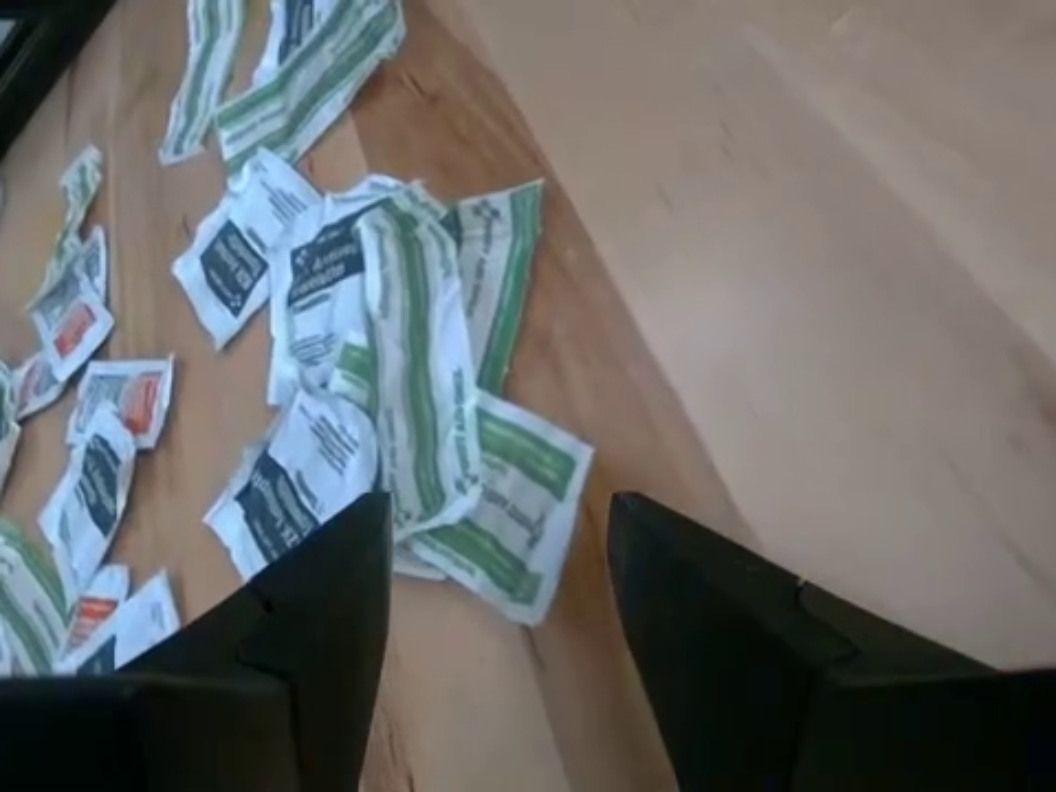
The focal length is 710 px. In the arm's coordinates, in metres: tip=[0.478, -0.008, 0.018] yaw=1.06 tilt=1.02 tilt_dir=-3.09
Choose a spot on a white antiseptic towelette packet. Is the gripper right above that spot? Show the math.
White antiseptic towelette packet: at (309, 471)
Spot straight below the gripper: (549, 531)
Offset right in the image ≈ -0.068 m
Offset up in the image ≈ 0.026 m
Image right, in the arm's axes = (cos(yaw), sin(yaw)) = (cos(1.06), sin(1.06)) = (0.489, 0.872)
Image up, in the arm's axes = (-sin(yaw), cos(yaw)) = (-0.872, 0.489)
Move = offset right × image right + offset up × image up = -0.068 × (0.489, 0.872) + 0.026 × (-0.872, 0.489) = (-0.056, -0.047) m
Target = tip + move = (0.478, -0.008) + (-0.056, -0.047) = (0.422, -0.055) m
Distance to move = √((-0.056)² + (-0.047)²) = 0.073 m
Lined up (within 0.02 m)? 0.073 ≥ 0.02, so no
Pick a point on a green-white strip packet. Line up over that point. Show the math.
Green-white strip packet: at (212, 36)
Spot straight below the gripper: (549, 531)
Offset right in the image ≈ -0.139 m
Offset up in the image ≈ 0.226 m
Image right, in the arm's axes = (cos(yaw), sin(yaw)) = (cos(1.06), sin(1.06)) = (0.489, 0.872)
Image up, in the arm's axes = (-sin(yaw), cos(yaw)) = (-0.872, 0.489)
Move = offset right × image right + offset up × image up = -0.139 × (0.489, 0.872) + 0.226 × (-0.872, 0.489) = (-0.265, -0.011) m
Target = tip + move = (0.478, -0.008) + (-0.265, -0.011) = (0.213, -0.019) m
Distance to move = √((-0.265)² + (-0.011)²) = 0.265 m
Lined up before the move (within 0.02 m)? 0.265 ≥ 0.02, so no
